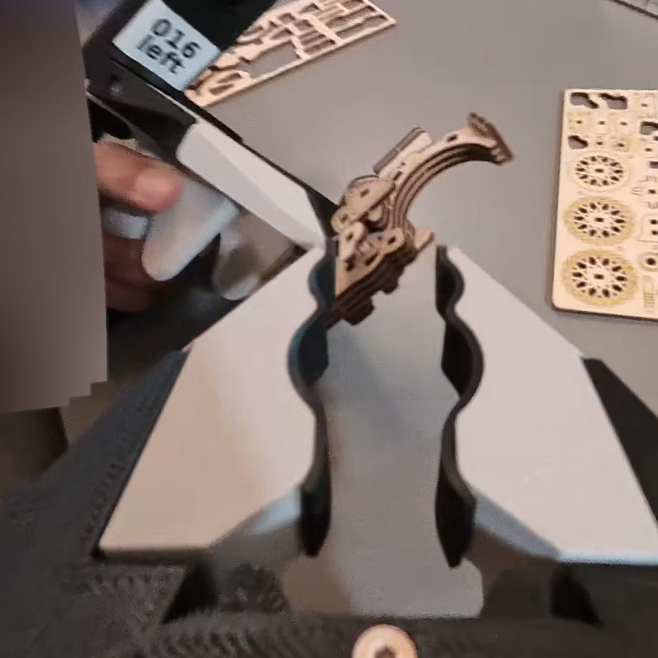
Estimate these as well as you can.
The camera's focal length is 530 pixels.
Guess how far pixel column 352, row 485 is from the lens. Give it in inches. Roughly 8.4 inches from the viewpoint.
In terms of distance to the camera, which is greater: pixel column 334, row 164 or pixel column 552, row 436? Pixel column 334, row 164 is more distant.
Report the depth difference of pixel column 185, row 322 with respect to pixel column 599, row 446. Give it in inches. About 8.0 inches further away.
